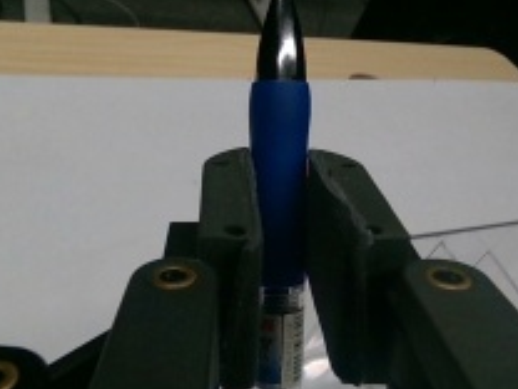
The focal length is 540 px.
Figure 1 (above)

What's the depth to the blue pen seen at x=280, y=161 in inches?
4.0
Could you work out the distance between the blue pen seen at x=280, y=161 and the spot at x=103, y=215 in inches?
9.1
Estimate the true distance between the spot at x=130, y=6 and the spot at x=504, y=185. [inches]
56.4
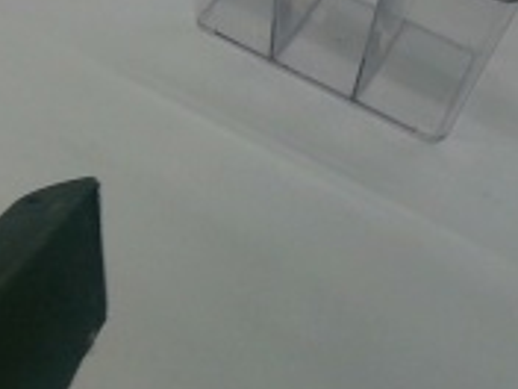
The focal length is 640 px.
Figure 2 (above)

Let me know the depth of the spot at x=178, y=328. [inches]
9.1
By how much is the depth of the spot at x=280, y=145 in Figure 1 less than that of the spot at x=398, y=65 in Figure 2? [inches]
5.8
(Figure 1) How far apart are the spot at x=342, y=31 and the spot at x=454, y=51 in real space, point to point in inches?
52.3
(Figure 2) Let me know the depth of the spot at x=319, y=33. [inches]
10.3
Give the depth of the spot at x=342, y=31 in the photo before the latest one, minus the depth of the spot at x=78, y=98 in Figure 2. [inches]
64.1
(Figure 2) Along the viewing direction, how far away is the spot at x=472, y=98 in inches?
11.1
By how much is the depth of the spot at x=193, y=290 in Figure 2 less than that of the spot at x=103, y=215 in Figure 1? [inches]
2.9
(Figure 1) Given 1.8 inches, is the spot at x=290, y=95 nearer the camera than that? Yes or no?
No.
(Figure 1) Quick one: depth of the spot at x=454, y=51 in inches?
25.1
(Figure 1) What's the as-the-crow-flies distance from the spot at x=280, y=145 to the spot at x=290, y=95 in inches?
0.4
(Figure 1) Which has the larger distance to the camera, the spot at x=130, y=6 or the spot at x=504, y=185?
spot at x=130, y=6
